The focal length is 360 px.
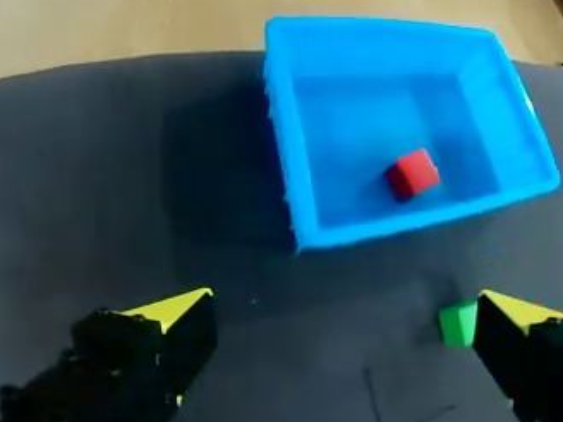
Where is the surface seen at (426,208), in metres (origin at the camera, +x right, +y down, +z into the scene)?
(0.121, 0.000, 0.288)

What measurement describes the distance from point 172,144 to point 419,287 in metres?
0.229

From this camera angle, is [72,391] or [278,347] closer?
[72,391]

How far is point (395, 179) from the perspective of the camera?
275 millimetres

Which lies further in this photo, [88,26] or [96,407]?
[88,26]

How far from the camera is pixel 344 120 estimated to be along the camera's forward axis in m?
0.298

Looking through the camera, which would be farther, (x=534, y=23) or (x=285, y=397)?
(x=534, y=23)

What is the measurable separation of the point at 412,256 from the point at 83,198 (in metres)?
0.269

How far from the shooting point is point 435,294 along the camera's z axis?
0.273m

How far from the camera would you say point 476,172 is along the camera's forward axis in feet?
1.001

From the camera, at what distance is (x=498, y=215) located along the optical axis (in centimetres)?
30.0

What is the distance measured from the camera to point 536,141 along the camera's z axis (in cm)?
25.0

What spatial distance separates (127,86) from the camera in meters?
0.288

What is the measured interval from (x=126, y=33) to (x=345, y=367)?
4.285 ft

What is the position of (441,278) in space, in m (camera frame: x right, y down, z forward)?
(0.131, 0.060, 0.277)

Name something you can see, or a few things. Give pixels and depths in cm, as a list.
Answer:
- red cube [412,174]: 26.2 cm
- blue box [294,174]: 20.9 cm
- green cube [457,323]: 24.4 cm

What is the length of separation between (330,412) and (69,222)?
0.795 ft

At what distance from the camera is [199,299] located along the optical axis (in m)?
0.111
